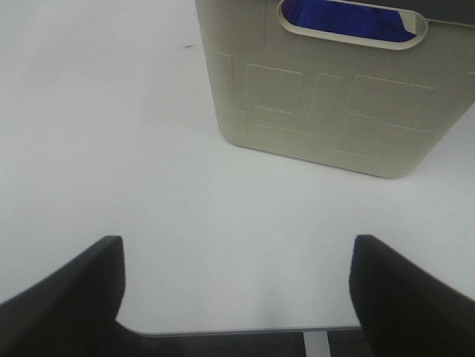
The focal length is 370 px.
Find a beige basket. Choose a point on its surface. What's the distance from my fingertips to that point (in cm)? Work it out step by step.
Where the fingertips would meet: at (238, 262), depth ≈ 12.0 cm
Beige basket: at (326, 97), depth ≈ 26.4 cm
Ahead = object depth - fingertip depth = 26.4 - 12.0 = 14.4 cm
Right of the fingertips ≈ 6.3 cm
Down from the fingertips ≈ -7.9 cm
Straight-line distance = sqrt(ahead^2 + right^2 + down^2) = sqrt(14.4^2 + 6.3^2 + (-7.9)^2) = 17.6 cm
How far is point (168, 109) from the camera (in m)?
0.375
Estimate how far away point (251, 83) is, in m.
0.270
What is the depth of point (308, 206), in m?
0.319
